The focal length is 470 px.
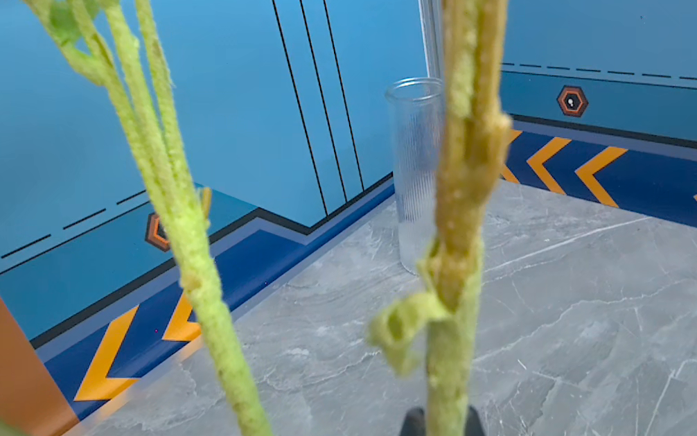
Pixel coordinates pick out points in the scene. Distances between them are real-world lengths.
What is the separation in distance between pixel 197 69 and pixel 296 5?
14.1cm

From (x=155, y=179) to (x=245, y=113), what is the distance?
1.463ft

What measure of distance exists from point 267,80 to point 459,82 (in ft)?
1.757

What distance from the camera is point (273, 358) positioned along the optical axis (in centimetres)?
50.2

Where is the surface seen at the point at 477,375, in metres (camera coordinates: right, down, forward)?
(0.119, 0.131, 0.418)

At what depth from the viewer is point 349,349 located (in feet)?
1.589

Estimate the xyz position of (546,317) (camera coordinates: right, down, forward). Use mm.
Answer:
(200, 94, 448)

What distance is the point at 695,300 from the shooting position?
0.412 metres

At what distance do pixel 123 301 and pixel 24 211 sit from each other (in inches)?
4.73

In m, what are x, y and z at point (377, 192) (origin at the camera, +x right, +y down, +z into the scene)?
(0.051, -0.039, 0.726)

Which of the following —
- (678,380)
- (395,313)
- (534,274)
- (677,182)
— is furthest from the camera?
(677,182)

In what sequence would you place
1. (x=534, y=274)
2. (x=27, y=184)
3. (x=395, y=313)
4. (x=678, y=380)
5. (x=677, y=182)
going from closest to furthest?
1. (x=395, y=313)
2. (x=678, y=380)
3. (x=27, y=184)
4. (x=534, y=274)
5. (x=677, y=182)

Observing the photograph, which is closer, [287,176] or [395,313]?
[395,313]

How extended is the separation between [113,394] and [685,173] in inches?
27.58

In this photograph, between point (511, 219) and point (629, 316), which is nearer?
point (629, 316)

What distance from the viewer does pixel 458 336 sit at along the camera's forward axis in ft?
0.233

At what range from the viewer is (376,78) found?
677 millimetres

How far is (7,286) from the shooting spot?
0.464 m

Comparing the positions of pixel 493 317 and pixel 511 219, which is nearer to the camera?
pixel 493 317

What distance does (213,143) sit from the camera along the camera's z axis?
54.4 cm

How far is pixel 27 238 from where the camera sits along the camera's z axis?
0.463 m

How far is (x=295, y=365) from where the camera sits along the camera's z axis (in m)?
0.485

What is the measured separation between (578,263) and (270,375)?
0.340m
